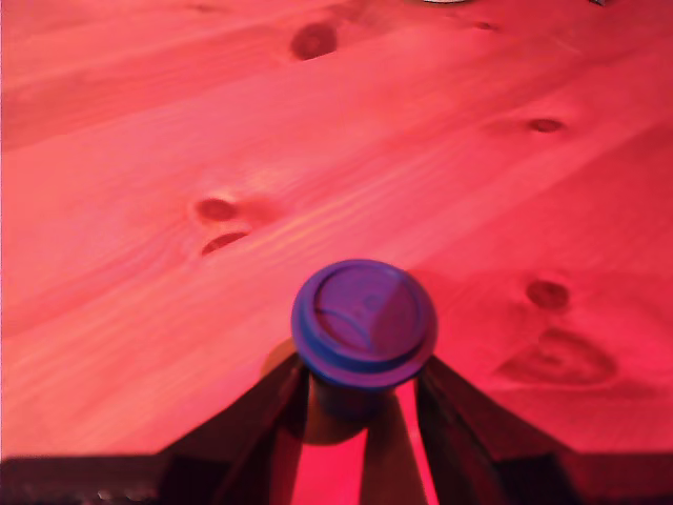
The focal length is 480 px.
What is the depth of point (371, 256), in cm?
17.7
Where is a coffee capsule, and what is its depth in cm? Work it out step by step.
Location: (365, 325)
Opposite edges: (303, 359), (432, 304)
Span in the image = √((432 - 303)² + (359 - 304)²) = 140 px
Actual span ≈ 3.1 cm
Distance = focal length × actual span / span in the image = 480 × 3.1 / 140 = 10.6 cm
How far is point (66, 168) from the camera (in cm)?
19.8
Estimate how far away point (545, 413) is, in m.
0.142
